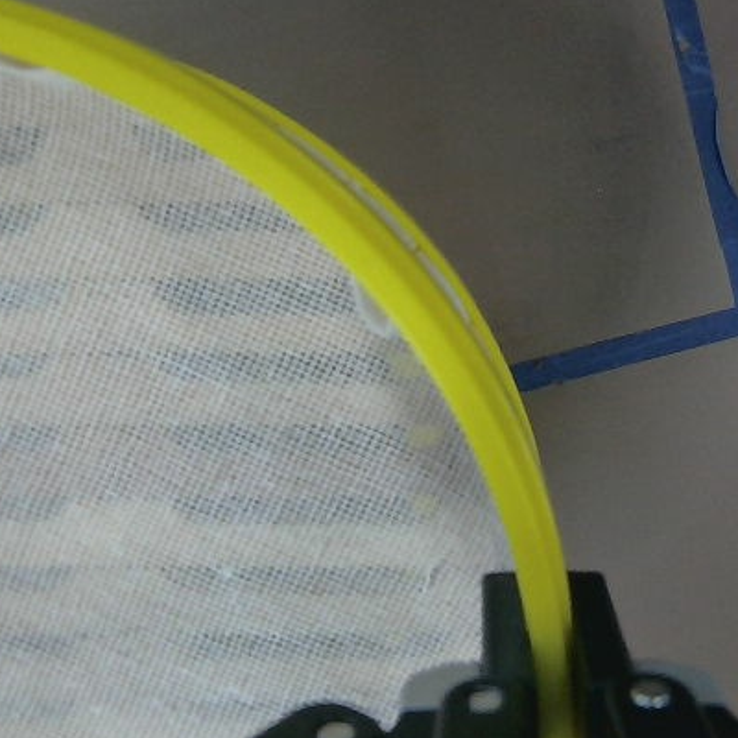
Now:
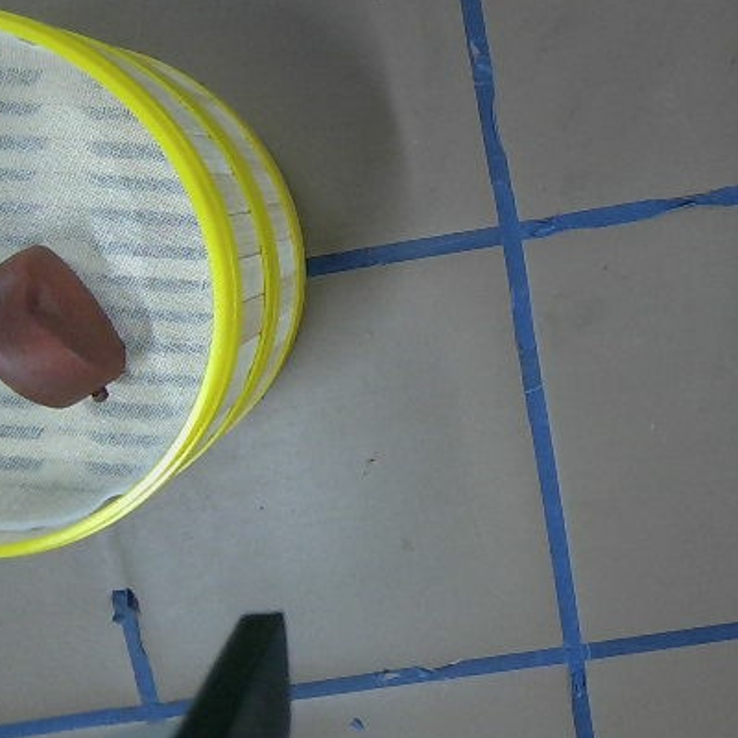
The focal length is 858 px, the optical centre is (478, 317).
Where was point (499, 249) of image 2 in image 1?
[737, 342]
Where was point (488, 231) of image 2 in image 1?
[720, 316]
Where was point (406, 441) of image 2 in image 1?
hidden
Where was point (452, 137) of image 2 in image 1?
[656, 179]
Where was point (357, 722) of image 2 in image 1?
out of view
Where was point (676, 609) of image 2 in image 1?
out of view
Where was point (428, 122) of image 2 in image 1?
[618, 159]
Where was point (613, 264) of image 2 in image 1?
out of view
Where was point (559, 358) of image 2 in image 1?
out of view
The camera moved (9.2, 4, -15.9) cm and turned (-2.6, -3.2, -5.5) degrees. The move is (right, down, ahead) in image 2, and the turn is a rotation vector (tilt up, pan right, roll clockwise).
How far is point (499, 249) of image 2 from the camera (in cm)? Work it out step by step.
Same point in image 1: (737, 342)
Lens distortion: small
Corrected for the turn = (737, 342) rotated by (2.6, 3.2, 5.5) degrees = (788, 331)
Shift in x = 788 − 499 = 289 px
Pixels from centre = 788 − 478 = 310 px
Depth = (focal length × move right − pixels from centre × move ahead) ÷ shift = (858 × 9.2 − 310 × (-15.9)) ÷ 289 = (7893.6 − (-4929)) ÷ 289 = 12822.6 ÷ 289 = 44.4 cm
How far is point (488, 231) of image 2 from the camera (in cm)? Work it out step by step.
Same point in image 1: (720, 316)
Lens distortion: small
Corrected for the turn = (720, 316) rotated by (2.6, 3.2, 5.5) degrees = (774, 303)
Shift in x = 774 − 488 = 286 px
Pixels from centre = 774 − 478 = 296 px
Depth = (focal length × move right − pixels from centre × move ahead) ÷ shift = (858 × 9.2 − 296 × (-15.9)) ÷ 286 = (7893.6 − (-4706.4)) ÷ 286 = 12600 ÷ 286 = 44.1 cm
